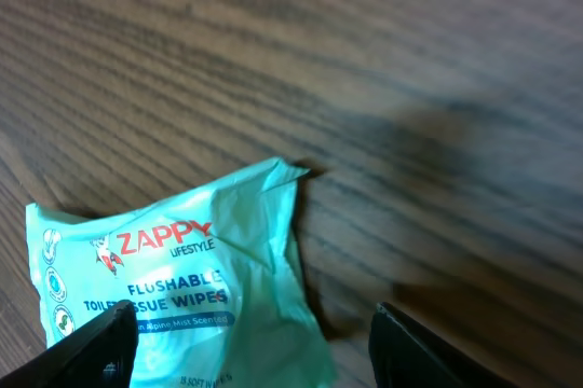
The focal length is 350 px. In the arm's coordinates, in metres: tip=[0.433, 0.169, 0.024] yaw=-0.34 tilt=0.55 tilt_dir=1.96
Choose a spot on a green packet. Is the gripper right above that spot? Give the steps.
Green packet: pixel (193, 257)
Spot straight below the gripper: (265, 306)
Gap right in the picture ≈ -0.018 m
Gap up in the picture ≈ 0.016 m
Picture right, in the arm's axes = (cos(yaw), sin(yaw)) = (cos(-0.34), sin(-0.34)) = (0.943, -0.333)
Picture up, in the arm's axes = (-sin(yaw), cos(yaw)) = (0.333, 0.943)
Move = gap right * picture right + gap up * picture up = -0.018 * (0.943, -0.333) + 0.016 * (0.333, 0.943) = (-0.012, 0.021) m
Goal = tip + move = (0.433, 0.169) + (-0.012, 0.021) = (0.421, 0.190) m
Length of the move = sqrt((-0.012)^2 + 0.021^2) = 0.024 m
Lined up (within 0.02 m)? 0.024 >= 0.02, so no
